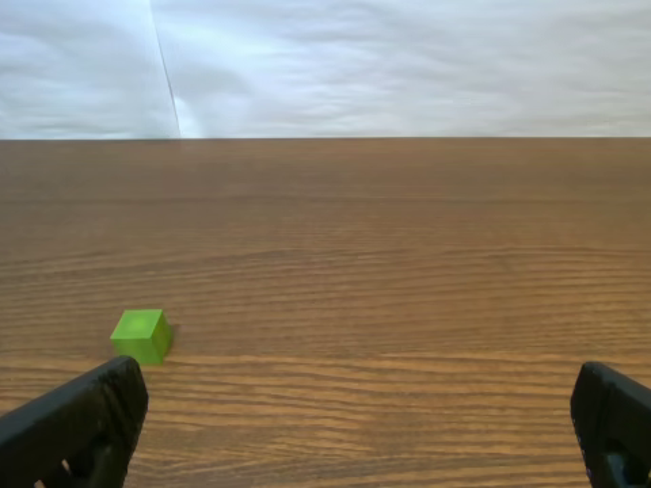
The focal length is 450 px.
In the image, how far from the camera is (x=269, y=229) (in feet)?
1.44

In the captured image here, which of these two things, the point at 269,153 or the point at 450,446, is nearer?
the point at 450,446

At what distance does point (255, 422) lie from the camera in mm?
266

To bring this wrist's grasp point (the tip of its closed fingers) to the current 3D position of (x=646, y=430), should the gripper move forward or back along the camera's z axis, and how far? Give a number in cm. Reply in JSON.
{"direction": "back", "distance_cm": 2.8}

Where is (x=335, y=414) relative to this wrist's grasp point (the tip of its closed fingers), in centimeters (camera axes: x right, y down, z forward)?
(-0.1, 7.2, 17.0)

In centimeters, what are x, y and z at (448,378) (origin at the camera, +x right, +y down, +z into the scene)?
(8.0, 8.8, 28.4)

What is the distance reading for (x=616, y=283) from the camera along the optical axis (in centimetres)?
34.9

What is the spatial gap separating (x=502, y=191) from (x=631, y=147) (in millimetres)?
237

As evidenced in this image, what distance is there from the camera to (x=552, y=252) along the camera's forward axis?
387 millimetres

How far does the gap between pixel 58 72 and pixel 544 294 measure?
2.072 feet

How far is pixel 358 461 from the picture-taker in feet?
0.80

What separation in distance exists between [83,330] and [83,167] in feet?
1.00

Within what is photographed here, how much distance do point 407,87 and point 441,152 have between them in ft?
0.32

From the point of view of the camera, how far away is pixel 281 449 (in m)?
0.25

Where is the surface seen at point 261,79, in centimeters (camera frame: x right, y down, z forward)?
(-8.2, -21.3, 58.2)

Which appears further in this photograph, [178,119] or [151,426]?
[178,119]

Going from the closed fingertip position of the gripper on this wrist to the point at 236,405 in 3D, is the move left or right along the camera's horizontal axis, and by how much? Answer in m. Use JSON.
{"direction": "left", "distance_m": 0.062}

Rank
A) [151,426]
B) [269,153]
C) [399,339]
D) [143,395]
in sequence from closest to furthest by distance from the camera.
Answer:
[143,395]
[151,426]
[399,339]
[269,153]

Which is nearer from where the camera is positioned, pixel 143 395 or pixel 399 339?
pixel 143 395

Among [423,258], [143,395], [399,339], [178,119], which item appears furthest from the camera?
[178,119]

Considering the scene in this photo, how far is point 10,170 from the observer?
1.864 feet

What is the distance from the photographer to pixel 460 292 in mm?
351

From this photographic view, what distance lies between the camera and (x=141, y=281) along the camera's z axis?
1.258 ft

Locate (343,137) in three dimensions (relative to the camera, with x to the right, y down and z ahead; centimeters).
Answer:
(2.7, -14.8, 62.1)

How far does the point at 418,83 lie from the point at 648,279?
1.176ft

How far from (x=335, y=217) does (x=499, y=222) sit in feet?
0.54

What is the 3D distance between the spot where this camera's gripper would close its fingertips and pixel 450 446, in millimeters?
181
